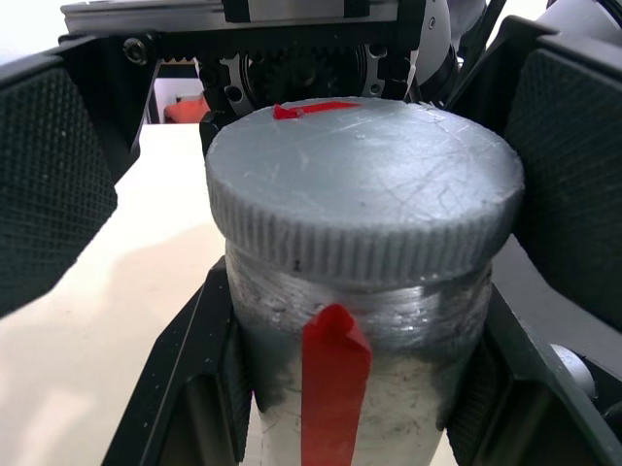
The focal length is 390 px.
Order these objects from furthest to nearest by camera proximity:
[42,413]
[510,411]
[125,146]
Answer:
[42,413] → [125,146] → [510,411]

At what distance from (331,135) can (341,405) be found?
0.143ft

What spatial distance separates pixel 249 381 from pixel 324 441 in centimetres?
1.7

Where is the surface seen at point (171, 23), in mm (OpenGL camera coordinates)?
(-31, 46, -84)

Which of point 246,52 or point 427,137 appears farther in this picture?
point 246,52

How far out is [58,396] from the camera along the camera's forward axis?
226 mm

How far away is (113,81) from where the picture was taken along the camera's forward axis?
76mm

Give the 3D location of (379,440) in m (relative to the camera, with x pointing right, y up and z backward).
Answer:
(0.012, -0.036, -0.066)

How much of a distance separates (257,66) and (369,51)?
0.029 m

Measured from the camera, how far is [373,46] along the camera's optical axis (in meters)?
0.096

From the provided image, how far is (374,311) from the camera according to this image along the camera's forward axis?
0.178 feet

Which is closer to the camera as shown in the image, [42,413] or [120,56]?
[120,56]

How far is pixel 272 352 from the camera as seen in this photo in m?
0.061

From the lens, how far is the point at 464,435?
0.068m

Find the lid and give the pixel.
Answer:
(361, 185)

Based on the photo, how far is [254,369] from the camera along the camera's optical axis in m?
0.068

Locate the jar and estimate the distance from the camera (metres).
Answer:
(364, 387), 0.058 metres

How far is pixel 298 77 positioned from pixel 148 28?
0.036 metres

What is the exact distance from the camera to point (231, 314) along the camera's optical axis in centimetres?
6.6
